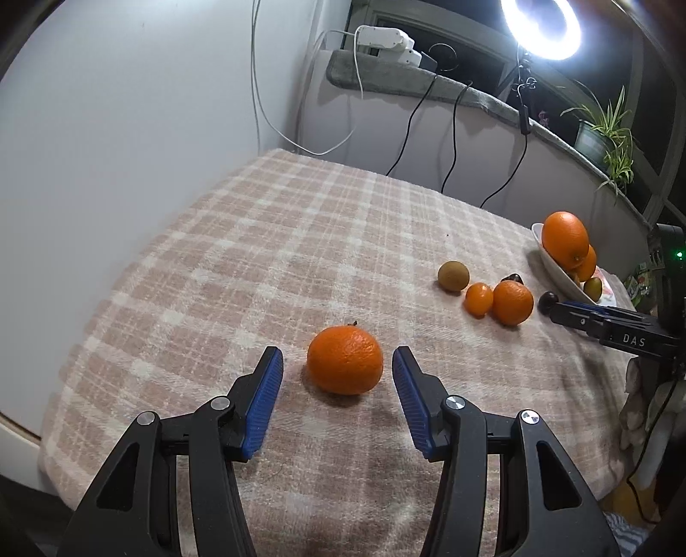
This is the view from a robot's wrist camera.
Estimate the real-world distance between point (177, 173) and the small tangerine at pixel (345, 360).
8.6 in
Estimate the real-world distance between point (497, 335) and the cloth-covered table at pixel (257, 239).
8.2 in
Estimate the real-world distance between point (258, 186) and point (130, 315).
7.9 in
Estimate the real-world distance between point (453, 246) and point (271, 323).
8.0 in
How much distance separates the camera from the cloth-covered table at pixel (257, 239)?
8.2 in
